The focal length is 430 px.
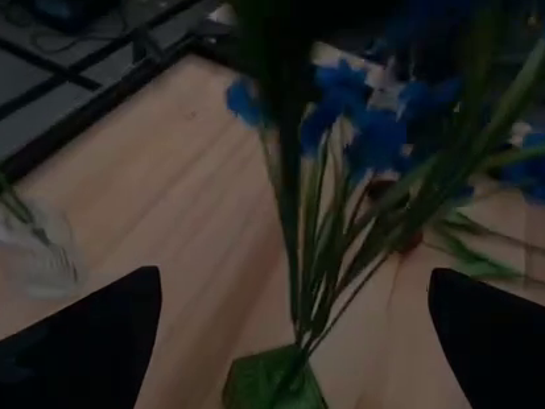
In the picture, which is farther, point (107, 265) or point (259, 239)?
point (259, 239)

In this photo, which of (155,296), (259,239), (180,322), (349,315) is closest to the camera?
(155,296)

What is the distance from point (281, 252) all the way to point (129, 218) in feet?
0.517

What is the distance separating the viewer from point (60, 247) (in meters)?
0.329

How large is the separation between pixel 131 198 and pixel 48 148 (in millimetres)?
110

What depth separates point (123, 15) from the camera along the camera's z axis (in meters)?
2.426

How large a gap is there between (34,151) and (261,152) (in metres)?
0.255

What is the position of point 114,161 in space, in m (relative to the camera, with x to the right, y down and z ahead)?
(-0.178, -0.048, 0.475)

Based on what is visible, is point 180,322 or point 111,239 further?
point 111,239

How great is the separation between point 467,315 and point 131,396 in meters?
0.073

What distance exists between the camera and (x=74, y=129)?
48.5 cm

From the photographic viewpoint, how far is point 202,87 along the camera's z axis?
607mm

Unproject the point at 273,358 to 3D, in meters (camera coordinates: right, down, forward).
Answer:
(0.001, 0.100, 0.276)

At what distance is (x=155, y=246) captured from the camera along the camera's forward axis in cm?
41.1

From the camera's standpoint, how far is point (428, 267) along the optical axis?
0.463 metres

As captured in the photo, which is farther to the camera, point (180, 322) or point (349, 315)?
point (349, 315)

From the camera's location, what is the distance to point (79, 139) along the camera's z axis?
1.601 ft

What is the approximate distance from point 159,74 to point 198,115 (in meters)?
0.103

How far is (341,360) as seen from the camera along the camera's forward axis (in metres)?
0.370

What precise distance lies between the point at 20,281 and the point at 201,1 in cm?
276.2

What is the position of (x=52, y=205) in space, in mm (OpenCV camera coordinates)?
(-220, 1, 419)

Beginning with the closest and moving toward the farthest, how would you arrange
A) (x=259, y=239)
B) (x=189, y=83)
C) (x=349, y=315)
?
(x=349, y=315), (x=259, y=239), (x=189, y=83)

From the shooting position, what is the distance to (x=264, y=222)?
46.0 cm
